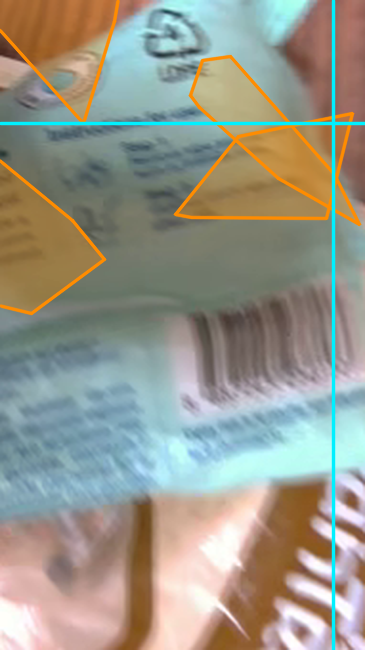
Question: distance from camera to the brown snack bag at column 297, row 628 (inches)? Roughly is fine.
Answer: 5 in.

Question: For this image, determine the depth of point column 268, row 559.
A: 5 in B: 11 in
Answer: A: 5 in

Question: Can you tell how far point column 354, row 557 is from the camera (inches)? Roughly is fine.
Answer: 5 in.

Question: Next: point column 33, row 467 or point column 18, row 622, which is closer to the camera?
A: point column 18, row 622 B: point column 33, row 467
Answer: B: point column 33, row 467

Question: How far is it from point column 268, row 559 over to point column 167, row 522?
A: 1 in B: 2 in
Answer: A: 1 in

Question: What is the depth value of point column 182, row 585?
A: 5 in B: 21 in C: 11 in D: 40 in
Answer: A: 5 in

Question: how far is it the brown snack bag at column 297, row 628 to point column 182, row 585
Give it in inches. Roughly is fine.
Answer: 1 in.

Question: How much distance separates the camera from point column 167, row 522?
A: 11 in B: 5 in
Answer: B: 5 in

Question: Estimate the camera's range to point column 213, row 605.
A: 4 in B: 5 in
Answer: B: 5 in

